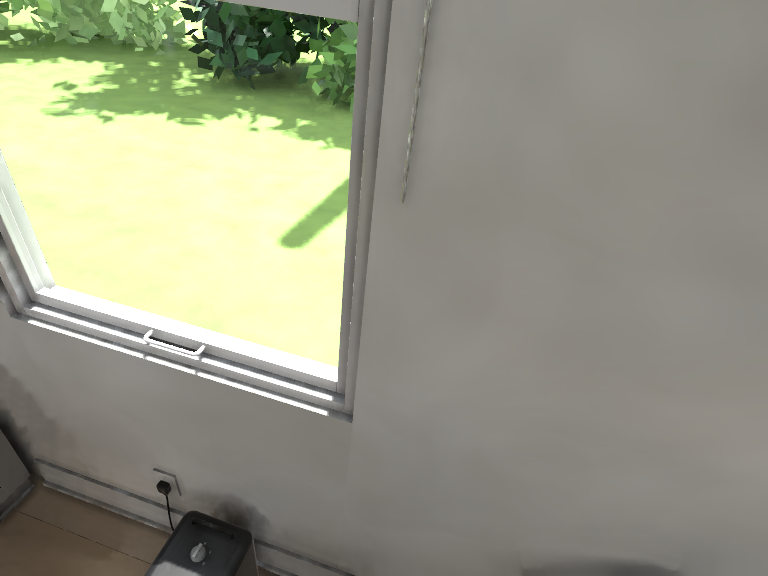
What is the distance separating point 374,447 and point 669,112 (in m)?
0.835

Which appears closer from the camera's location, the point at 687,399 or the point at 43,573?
the point at 687,399

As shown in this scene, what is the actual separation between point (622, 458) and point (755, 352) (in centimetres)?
30.3

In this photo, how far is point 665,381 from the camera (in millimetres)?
717

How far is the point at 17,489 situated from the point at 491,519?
1679 millimetres

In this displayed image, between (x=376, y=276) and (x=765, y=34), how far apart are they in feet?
1.808

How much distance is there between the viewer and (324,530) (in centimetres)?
132.7

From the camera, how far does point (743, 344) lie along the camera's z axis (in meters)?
0.646

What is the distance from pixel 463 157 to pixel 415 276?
21.0 centimetres

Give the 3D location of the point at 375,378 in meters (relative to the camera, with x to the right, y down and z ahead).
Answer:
(-0.017, 0.179, 0.901)

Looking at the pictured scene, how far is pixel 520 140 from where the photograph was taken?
0.577m

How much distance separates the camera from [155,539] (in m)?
1.596

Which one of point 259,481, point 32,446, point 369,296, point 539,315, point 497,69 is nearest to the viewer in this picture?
point 497,69

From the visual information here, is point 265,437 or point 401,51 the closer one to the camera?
point 401,51

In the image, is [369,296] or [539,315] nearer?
[539,315]

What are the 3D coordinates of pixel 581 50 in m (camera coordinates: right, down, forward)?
(0.220, -0.264, 0.507)

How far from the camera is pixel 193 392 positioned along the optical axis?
1114 mm

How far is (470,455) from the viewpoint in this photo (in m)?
0.952

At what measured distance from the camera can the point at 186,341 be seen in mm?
1082

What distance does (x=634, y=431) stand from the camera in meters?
0.791

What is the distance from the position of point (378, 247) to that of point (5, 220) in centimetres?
90.2

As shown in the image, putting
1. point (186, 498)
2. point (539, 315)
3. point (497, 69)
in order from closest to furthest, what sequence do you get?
point (497, 69), point (539, 315), point (186, 498)

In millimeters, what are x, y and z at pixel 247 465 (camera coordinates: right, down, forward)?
(-372, 483, 1240)
